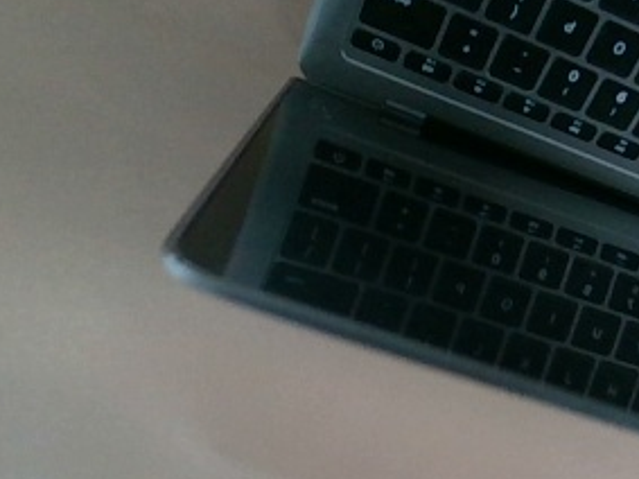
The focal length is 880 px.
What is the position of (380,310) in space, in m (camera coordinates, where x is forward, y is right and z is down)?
(0.290, 0.020, 0.024)

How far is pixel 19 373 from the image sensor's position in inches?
16.99

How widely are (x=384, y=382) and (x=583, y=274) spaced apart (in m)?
0.126

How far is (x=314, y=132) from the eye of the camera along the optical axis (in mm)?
312

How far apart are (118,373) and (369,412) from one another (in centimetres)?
11.7

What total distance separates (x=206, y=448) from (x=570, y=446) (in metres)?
0.180

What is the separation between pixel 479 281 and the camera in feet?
0.991

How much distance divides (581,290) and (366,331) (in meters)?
0.082

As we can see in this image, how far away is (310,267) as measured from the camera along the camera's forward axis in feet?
0.949

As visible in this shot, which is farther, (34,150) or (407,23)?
(34,150)

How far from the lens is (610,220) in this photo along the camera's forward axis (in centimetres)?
32.5

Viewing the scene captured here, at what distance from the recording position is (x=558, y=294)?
11.98 inches

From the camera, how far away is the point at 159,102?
339 mm

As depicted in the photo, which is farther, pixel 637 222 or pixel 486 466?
pixel 486 466

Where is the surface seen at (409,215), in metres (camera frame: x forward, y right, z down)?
(0.307, 0.032, -0.008)

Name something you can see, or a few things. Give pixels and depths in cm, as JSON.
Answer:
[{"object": "dark screen", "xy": [583, 312], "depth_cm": 30.3}]

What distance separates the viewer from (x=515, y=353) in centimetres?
29.3
